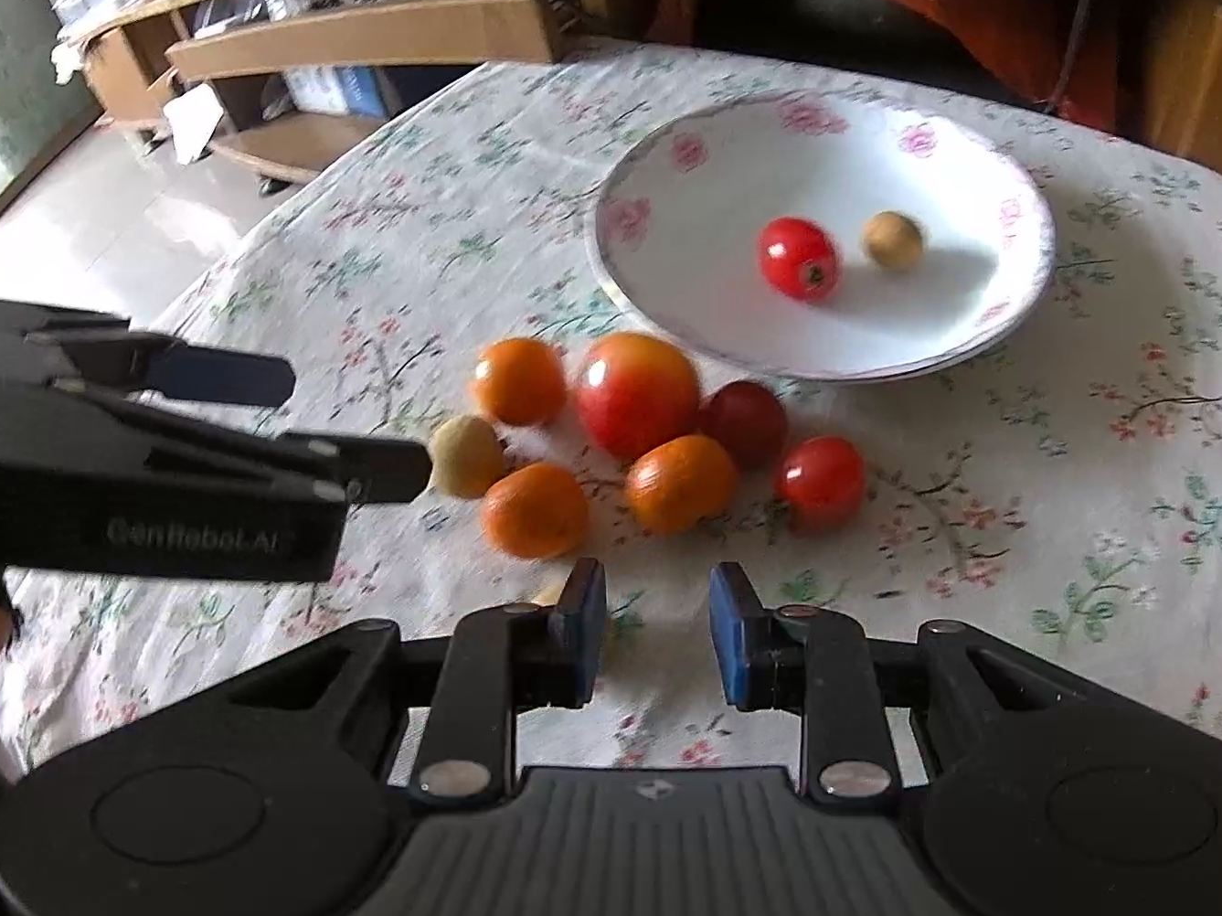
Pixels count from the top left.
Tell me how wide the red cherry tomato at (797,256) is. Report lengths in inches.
Around 1.1 in.
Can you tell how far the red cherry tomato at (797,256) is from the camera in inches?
Around 9.3 in.
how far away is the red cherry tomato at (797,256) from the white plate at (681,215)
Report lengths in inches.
Around 2.8 in.
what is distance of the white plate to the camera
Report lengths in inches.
Around 11.3 in.
